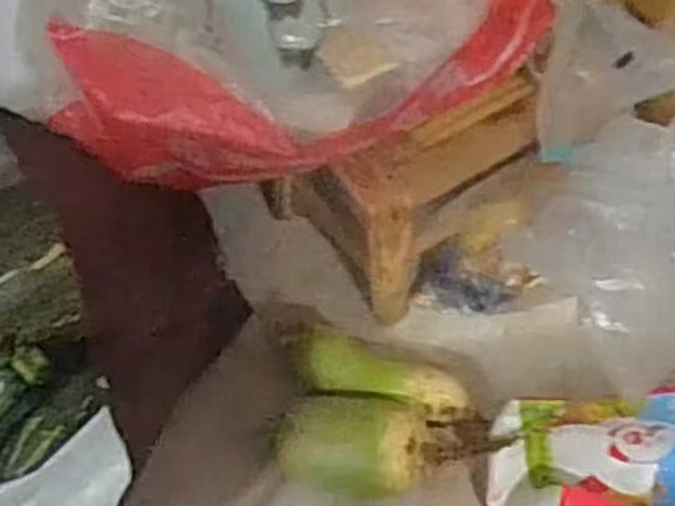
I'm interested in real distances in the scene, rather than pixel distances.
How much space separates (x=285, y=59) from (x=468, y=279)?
0.36 metres

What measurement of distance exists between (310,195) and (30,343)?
310mm

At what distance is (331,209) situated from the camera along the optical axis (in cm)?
93.6

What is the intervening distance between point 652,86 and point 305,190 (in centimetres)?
34.9

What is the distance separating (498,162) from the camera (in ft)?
2.74

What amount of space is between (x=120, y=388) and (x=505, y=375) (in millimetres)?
413

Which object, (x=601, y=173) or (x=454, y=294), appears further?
(x=454, y=294)

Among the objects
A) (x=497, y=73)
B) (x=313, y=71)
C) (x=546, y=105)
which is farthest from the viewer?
(x=546, y=105)

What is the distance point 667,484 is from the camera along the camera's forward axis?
808 mm

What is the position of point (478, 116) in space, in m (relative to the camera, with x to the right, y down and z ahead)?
(0.128, -0.124, 0.839)

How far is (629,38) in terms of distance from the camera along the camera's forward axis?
0.84m

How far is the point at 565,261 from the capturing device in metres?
0.76

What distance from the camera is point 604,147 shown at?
2.491ft

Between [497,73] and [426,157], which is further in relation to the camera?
[426,157]

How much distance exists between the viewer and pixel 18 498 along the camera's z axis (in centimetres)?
71.4

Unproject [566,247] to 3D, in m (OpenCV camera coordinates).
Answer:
(0.189, -0.005, 0.760)

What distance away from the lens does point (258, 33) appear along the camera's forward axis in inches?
23.98

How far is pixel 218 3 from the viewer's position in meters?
0.61

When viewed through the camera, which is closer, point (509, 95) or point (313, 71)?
point (313, 71)

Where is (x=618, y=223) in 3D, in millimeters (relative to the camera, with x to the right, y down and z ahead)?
(227, -24, 743)

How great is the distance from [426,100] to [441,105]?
0.061 feet

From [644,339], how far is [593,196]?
5.15 inches

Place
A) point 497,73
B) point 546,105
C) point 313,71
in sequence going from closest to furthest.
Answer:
point 313,71, point 497,73, point 546,105
